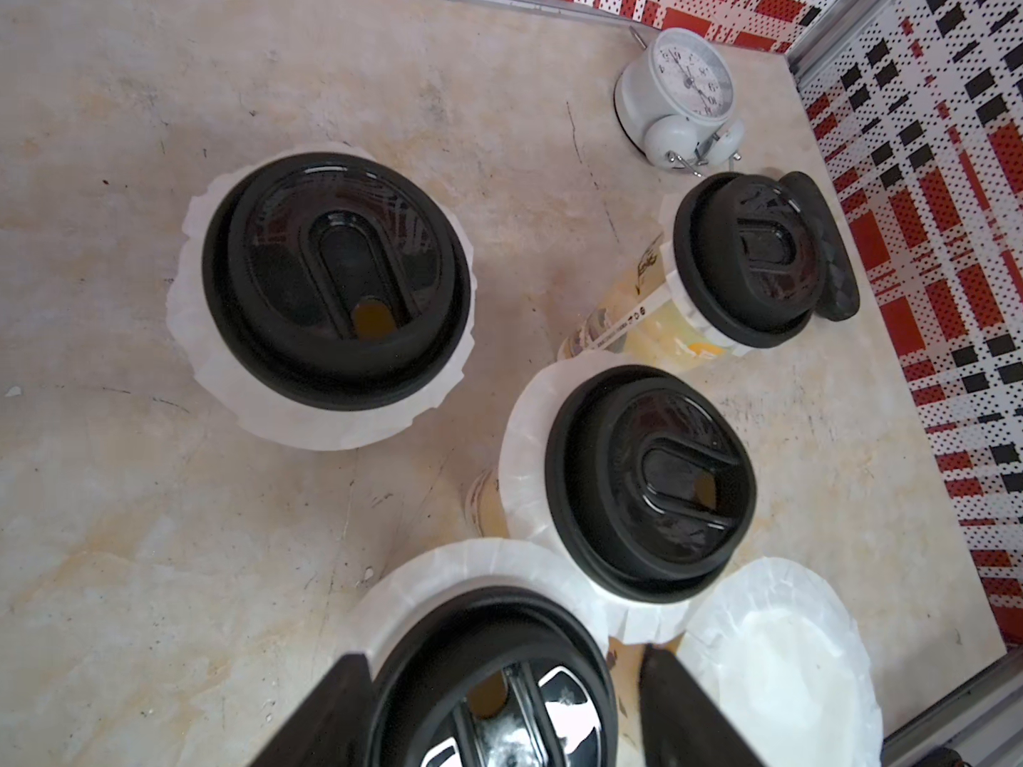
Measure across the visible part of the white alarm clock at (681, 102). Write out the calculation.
Physical size ≈ 12.7 cm
Edges: (640, 55), (728, 157)
Size in pixels = √((728 - 640)² + (157 - 55)²) = 135 px
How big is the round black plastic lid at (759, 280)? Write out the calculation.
Physical size ≈ 8.7 cm
Edges: (705, 179), (789, 337)
Size in pixels = √((789 - 705)² + (337 - 179)²) = 179 px
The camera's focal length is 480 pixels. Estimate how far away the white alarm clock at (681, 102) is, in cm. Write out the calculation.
Distance = focal length · physical size / size in pixels = 480 · 12.7 / 135 = 45.2 cm
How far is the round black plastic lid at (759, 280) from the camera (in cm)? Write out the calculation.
Distance = focal length · physical size / size in pixels = 480 · 8.7 / 179 = 23.3 cm
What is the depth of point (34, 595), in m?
0.253
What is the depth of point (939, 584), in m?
0.495
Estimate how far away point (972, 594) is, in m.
0.509
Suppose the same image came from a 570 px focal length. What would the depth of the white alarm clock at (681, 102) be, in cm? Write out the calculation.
Distance = focal length · physical size / size in pixels = 570 · 12.7 / 135 = 53.6 cm
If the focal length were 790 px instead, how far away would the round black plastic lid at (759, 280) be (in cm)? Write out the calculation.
Distance = focal length · physical size / size in pixels = 790 · 8.7 / 179 = 38.4 cm
